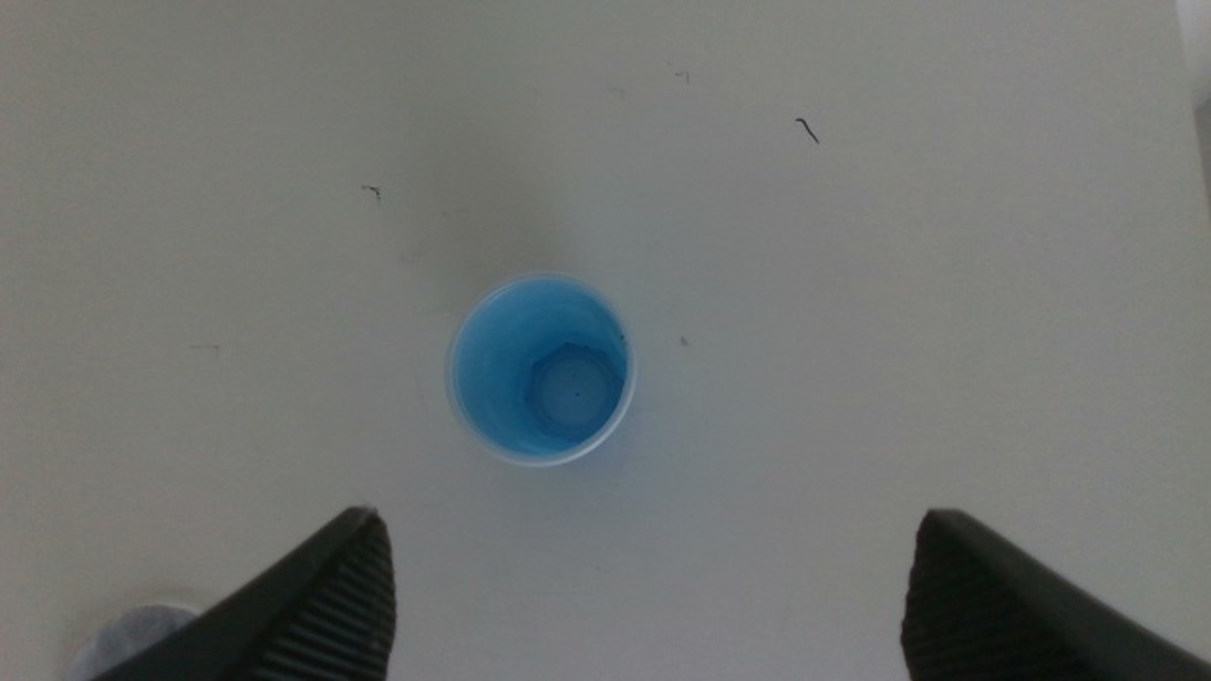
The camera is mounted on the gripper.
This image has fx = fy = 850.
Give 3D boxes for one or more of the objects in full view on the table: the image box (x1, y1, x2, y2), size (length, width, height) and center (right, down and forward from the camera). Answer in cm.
1. blue plastic cup: [448, 274, 636, 467], [7.0, 5.4, 8.3], [-2.3, 1.5, 35.2] cm

